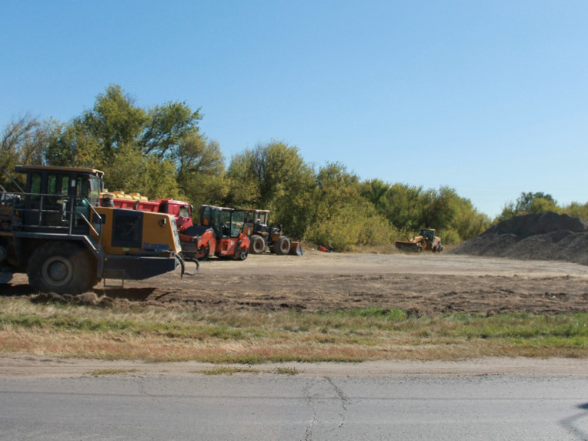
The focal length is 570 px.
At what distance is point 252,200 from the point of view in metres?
51.2

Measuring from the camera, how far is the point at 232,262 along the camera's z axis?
27195 millimetres

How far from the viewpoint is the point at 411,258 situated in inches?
1540

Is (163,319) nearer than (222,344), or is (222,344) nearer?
(222,344)

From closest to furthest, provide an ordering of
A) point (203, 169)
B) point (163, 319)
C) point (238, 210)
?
point (163, 319) → point (238, 210) → point (203, 169)

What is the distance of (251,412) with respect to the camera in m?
5.69

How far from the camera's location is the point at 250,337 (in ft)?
31.8

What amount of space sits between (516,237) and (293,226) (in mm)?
18875

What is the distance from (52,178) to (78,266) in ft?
7.31

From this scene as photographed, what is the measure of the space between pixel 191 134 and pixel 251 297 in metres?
34.1

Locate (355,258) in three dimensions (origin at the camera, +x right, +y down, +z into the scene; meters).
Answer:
(3.93, 2.47, 36.78)

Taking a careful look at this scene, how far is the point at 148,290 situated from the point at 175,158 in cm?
3325

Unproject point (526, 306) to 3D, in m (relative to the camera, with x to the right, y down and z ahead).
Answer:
(5.88, 2.18, 14.31)

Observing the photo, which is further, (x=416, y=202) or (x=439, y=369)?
(x=416, y=202)

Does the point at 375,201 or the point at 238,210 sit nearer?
the point at 238,210

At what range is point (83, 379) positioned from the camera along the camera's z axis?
6.82 m

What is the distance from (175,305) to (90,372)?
5805mm

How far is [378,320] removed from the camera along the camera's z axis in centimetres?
1164

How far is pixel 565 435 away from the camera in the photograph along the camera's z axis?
5.10m

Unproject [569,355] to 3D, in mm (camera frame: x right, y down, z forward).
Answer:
(4355, 2127, 8915)

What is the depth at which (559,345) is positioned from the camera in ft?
31.6

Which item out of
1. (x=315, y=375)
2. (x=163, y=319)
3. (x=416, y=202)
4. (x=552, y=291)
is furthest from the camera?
(x=416, y=202)

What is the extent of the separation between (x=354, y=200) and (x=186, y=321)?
44038 mm
